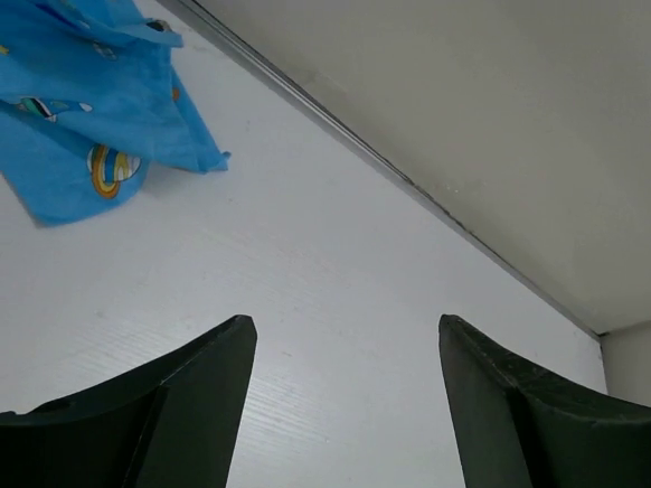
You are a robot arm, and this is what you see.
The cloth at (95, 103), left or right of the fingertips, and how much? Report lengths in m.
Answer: Left 0.187 metres
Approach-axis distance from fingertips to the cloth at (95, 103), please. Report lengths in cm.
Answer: 21.5 centimetres
